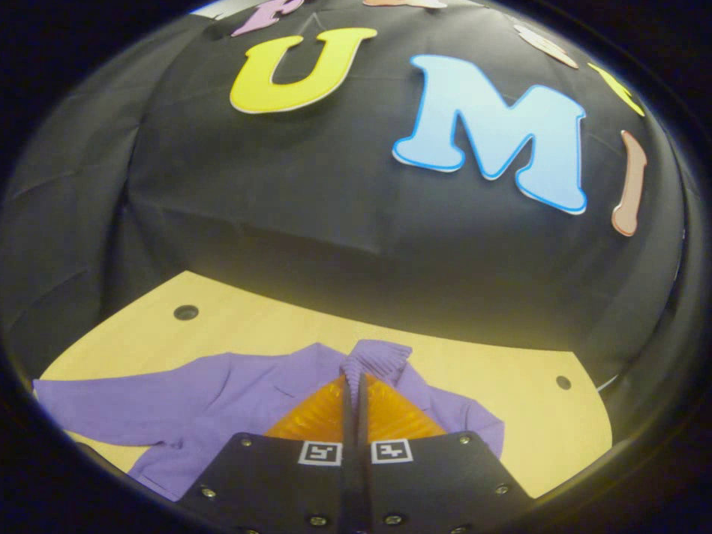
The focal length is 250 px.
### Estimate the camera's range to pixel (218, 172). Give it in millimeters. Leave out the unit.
411

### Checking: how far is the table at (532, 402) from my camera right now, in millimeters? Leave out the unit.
285

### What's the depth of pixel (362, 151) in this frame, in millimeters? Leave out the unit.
350

